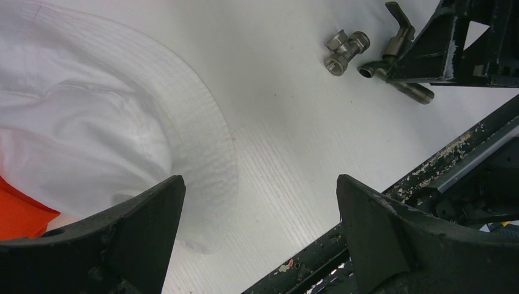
Operator: If the robot kept only the right half of the image, would the part of the white cloth located at [122, 122] still be visible? Return JSON.
Robot: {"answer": "no"}
Operator: Is the fitting located at [346, 49] farther from the left or right edge of the photo? Return JSON.
Robot: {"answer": "left"}
Operator: With pixel x increasing to the right, is the image centre's x minus the fitting located at [346, 49]'s x-coordinate negative or positive? Return JSON.
Robot: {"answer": "negative"}
Operator: Suppose a robot must pull the white cloth located at [122, 122], not push it, so it lines up with the image centre. Which side of the white cloth located at [122, 122] should the gripper hold, right or left? Return JSON.
Robot: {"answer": "right"}
